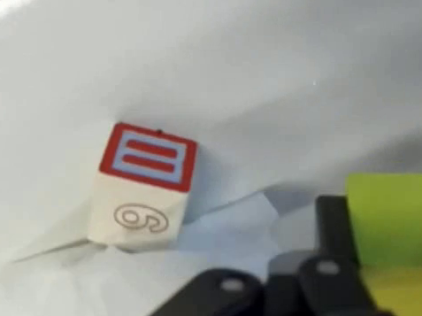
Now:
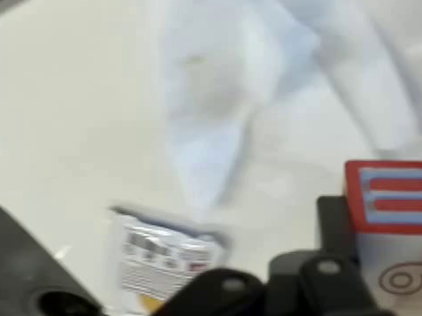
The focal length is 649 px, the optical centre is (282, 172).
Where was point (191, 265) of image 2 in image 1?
out of view
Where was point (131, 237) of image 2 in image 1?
out of view
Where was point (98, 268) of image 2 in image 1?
out of view
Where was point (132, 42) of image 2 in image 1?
out of view
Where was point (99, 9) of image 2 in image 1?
out of view
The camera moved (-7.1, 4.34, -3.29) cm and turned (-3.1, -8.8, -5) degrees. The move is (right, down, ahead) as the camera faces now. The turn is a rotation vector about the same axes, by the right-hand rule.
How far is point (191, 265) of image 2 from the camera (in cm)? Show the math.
Match in image 1: out of view, so can't triangulate
Depth ≈ 38.6 cm
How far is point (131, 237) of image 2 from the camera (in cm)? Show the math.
Match in image 1: out of view, so can't triangulate
Depth ≈ 38.1 cm
